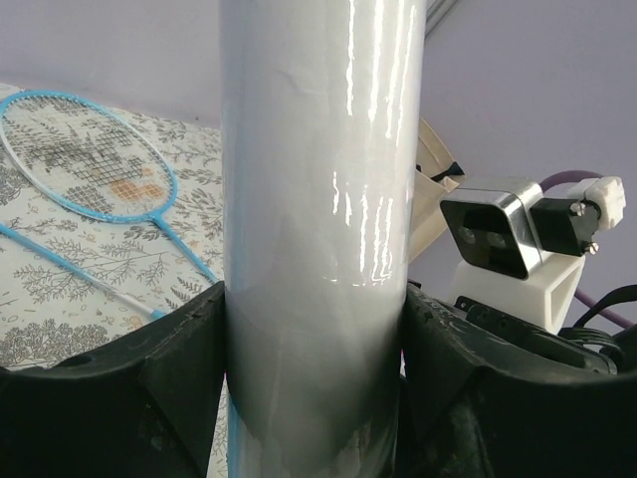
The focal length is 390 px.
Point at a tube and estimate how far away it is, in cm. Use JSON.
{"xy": [321, 74], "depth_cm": 9.0}
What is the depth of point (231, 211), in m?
0.107
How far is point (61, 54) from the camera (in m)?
0.533
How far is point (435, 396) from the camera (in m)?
0.085
